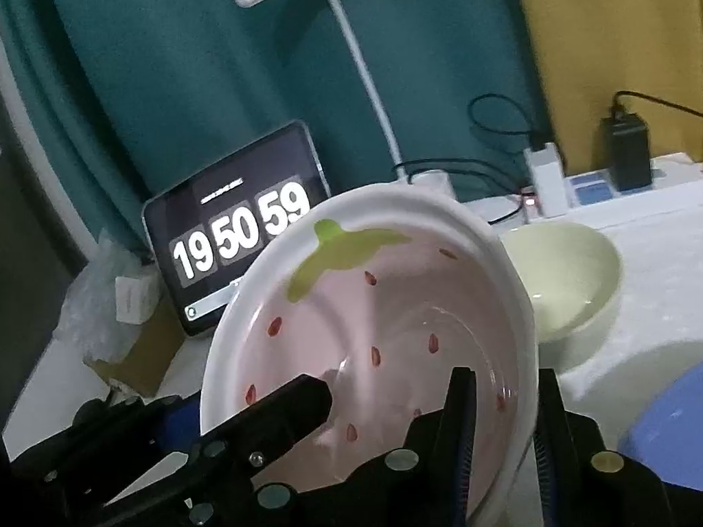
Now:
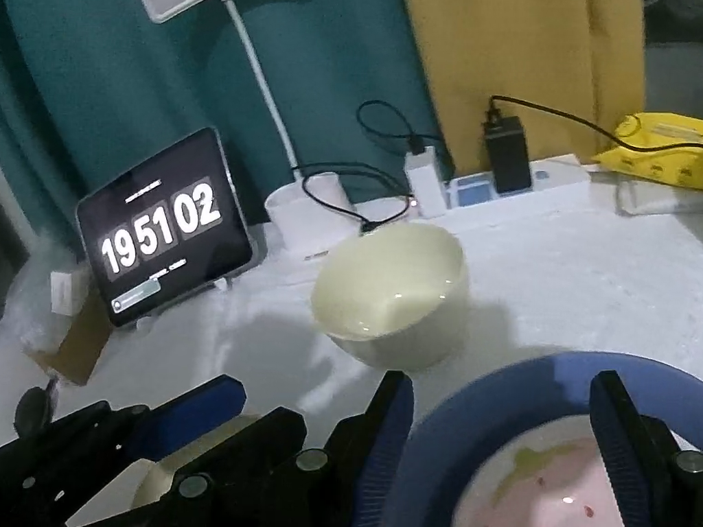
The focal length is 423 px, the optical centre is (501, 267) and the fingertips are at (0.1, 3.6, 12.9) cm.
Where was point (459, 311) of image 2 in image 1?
[612, 309]
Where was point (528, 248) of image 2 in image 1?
[658, 246]
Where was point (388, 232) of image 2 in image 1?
[530, 230]
